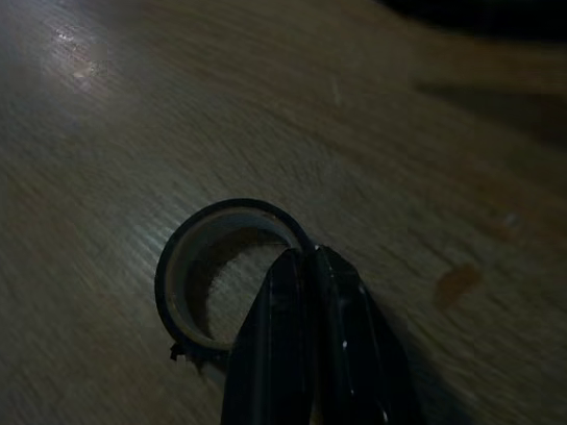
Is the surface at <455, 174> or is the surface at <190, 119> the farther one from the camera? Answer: surface at <190, 119>
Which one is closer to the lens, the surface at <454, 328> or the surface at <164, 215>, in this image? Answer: surface at <454, 328>
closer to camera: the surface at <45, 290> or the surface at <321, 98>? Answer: surface at <45, 290>
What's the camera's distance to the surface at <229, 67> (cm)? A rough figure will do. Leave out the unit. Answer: 16
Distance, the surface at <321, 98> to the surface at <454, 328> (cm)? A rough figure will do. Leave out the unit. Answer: 9
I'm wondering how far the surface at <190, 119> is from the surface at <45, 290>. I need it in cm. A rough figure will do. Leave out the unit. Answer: 8
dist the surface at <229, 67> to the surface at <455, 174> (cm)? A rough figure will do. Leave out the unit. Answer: 10
